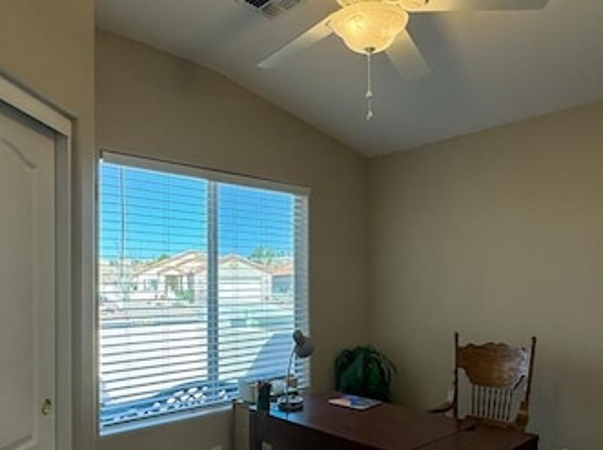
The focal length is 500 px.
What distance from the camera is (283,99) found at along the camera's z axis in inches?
139

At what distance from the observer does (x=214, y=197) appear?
325 centimetres

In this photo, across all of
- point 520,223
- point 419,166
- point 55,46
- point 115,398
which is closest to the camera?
point 55,46

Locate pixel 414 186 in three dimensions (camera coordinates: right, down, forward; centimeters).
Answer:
(86, -27, 388)

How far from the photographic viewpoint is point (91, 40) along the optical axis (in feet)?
7.44

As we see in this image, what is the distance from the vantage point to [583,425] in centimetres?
282

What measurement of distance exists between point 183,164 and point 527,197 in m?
2.16

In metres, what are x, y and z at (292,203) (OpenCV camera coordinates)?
(-0.06, -0.14, 3.74)

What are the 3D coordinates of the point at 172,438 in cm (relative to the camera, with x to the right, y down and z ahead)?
(-76, 126, 284)

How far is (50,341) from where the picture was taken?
1.97m

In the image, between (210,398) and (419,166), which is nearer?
(210,398)

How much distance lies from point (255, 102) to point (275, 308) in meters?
1.42

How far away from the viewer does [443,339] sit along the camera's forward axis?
3.55 m

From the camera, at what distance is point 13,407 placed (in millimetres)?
1755

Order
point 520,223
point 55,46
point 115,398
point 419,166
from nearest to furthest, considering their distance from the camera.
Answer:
1. point 55,46
2. point 115,398
3. point 520,223
4. point 419,166

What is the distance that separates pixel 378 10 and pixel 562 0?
3.43 feet

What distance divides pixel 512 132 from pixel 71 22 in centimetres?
260

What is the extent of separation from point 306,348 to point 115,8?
6.64 feet

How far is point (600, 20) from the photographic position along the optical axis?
2342 millimetres

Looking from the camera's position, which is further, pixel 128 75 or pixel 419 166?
pixel 419 166

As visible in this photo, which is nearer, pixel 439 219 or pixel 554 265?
pixel 554 265

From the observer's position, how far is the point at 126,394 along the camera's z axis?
8.93 feet

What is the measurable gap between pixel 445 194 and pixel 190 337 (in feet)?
6.72
